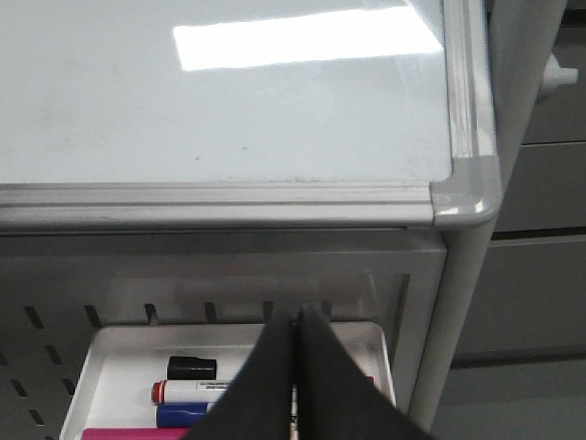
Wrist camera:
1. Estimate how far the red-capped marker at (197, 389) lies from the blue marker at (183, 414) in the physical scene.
Taking depth into account, the blue marker at (183, 414) and the red-capped marker at (197, 389) are 0.7 inches apart.
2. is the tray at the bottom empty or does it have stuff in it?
it has a few things in it.
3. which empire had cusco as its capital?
the inca empire
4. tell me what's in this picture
a whiteboard with a metal frame sits above a white tray of colourful markers, with a dark gripper reaching up in front of the tray.
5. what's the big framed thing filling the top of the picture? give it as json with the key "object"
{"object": "whiteboard"}
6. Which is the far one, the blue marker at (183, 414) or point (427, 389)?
Out of the blue marker at (183, 414) and point (427, 389), the one further from the camera is point (427, 389).
